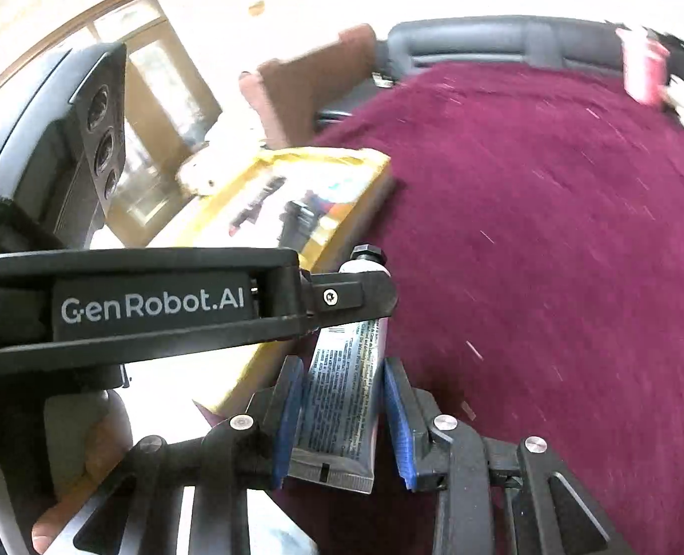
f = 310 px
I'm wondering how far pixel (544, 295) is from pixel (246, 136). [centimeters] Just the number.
237.1
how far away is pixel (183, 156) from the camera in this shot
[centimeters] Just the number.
272.2
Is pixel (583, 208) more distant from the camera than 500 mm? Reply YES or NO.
NO
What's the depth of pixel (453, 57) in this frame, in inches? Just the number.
45.9
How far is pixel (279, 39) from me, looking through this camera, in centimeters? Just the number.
187.6
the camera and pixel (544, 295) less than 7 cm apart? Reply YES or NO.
NO
